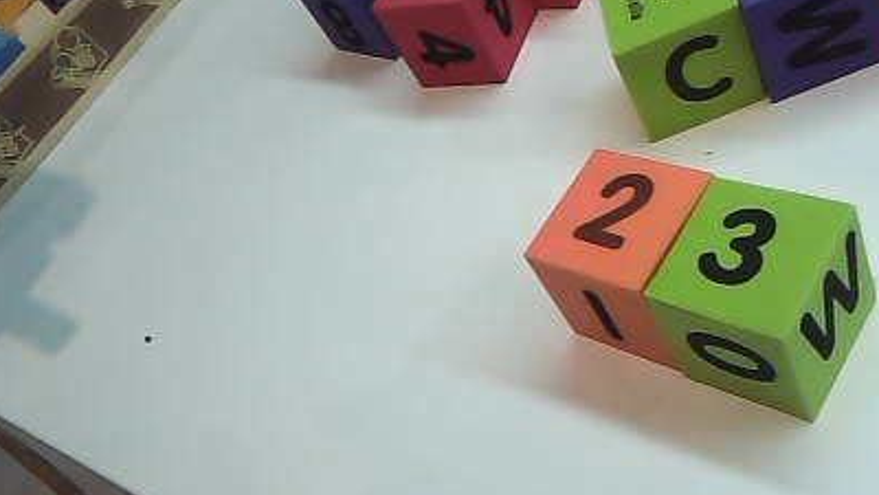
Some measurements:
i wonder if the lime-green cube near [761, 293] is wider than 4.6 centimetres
Yes

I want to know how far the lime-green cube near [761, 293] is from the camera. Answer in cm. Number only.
29.6

